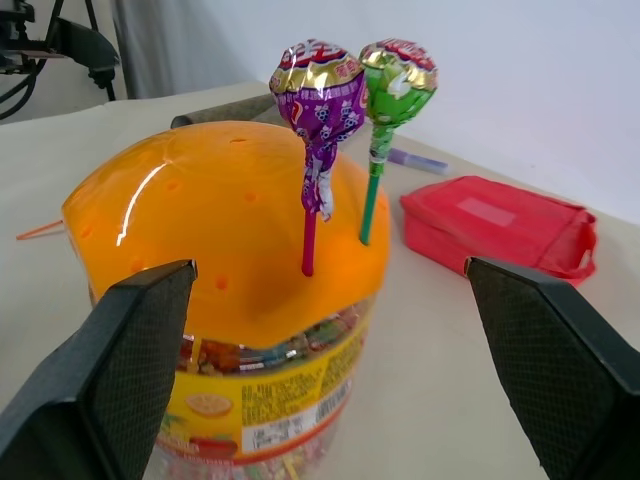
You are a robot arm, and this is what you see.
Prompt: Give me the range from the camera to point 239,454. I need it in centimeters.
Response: Looks like 19.0 cm.

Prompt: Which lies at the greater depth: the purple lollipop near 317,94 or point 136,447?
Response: That would be the purple lollipop near 317,94.

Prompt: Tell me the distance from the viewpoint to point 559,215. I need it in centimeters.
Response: 51.0 cm.

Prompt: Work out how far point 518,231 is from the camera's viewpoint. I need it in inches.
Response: About 18.9 in from the camera.

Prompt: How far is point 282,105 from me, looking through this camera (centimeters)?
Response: 11.2 cm.

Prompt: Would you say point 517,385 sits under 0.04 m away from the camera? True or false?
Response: False

